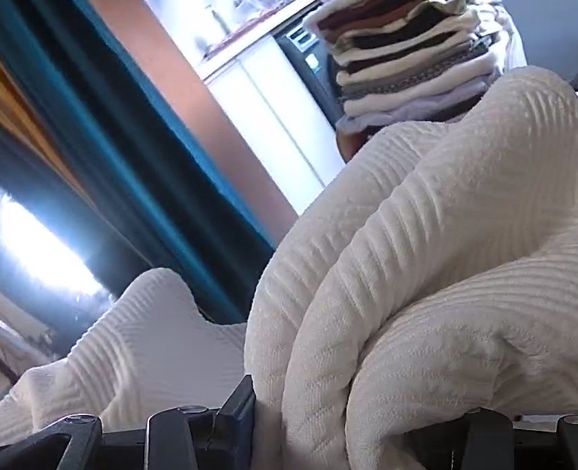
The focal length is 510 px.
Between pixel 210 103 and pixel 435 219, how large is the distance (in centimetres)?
198.1

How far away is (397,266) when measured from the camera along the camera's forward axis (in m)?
0.099

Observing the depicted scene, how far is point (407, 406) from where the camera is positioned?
89mm

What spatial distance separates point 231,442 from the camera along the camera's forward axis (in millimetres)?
93

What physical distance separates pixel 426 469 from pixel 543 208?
6.2 cm

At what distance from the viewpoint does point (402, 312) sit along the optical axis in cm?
9.9

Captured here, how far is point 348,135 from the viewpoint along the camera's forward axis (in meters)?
1.436

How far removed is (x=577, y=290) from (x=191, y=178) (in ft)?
5.364

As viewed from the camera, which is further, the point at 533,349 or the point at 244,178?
the point at 244,178

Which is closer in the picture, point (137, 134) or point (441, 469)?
point (441, 469)

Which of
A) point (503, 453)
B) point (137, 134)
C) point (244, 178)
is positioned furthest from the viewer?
point (244, 178)

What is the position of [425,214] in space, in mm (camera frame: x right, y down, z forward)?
(27, -4, 101)

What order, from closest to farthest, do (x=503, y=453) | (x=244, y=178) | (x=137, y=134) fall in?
(x=503, y=453) → (x=137, y=134) → (x=244, y=178)

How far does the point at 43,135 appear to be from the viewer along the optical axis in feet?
5.496

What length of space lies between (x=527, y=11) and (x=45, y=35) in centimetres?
201.9

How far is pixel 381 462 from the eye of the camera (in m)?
0.091

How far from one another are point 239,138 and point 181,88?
1.035 ft

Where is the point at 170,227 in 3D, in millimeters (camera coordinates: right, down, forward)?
(-394, -26, 1702)

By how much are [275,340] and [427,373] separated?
3.6 cm

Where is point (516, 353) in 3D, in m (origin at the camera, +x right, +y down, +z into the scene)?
(0.043, 0.022, 0.090)

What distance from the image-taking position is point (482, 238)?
10.3 centimetres

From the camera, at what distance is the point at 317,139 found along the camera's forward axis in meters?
2.438

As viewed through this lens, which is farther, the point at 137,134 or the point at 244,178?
the point at 244,178
